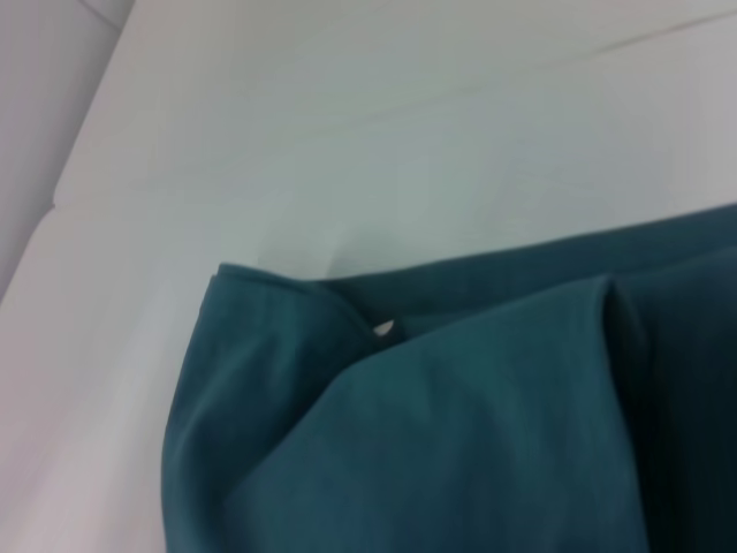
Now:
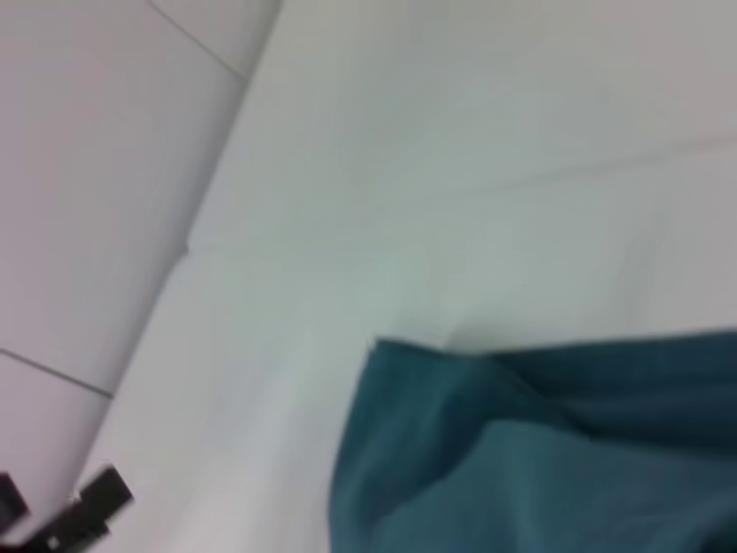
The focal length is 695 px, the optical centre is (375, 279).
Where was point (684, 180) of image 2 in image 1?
[540, 97]
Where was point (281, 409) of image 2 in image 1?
[145, 361]
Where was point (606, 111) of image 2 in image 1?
[469, 34]
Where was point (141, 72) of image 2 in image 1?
out of view
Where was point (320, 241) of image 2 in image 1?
[189, 185]
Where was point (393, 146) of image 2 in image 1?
[264, 84]
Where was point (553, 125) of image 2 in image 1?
[419, 51]
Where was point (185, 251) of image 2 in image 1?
[52, 207]
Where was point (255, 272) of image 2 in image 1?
[122, 223]
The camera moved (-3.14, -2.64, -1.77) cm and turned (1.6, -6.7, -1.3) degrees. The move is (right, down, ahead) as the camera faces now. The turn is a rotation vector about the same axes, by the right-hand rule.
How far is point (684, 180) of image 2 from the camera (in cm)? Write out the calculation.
Same point in image 1: (540, 97)
Lens distortion: small
Without the rotation = (540, 97) rotated by (-1.6, 6.7, 1.3) degrees = (631, 116)
Shift in y = 116 − 180 = -64 px
Pixels from centre = 116 − 279 = -163 px
Depth = (focal length × move down − pixels from centre × move ahead) ÷ shift = (695 × (-2.64) − (-163) × (-1.77)) ÷ (-64) = (-1834.8 − 288.51) ÷ (-64) = -2123.31 ÷ (-64) = 33.2 cm
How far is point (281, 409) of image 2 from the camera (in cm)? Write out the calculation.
Same point in image 1: (145, 361)
Lens distortion: small
Without the rotation = (145, 361) rotated by (-1.6, 6.7, 1.3) degrees = (230, 374)
Shift in x = 230 − 281 = -51 px
Pixels from centre = 230 − 375 = -145 px
Depth = (focal length × move right − pixels from centre × move ahead) ÷ shift = (695 × (-3.14) − (-145) × (-1.77)) ÷ (-51) = (-2182.3 − 256.65) ÷ (-51) = -2438.95 ÷ (-51) = 47.8 cm
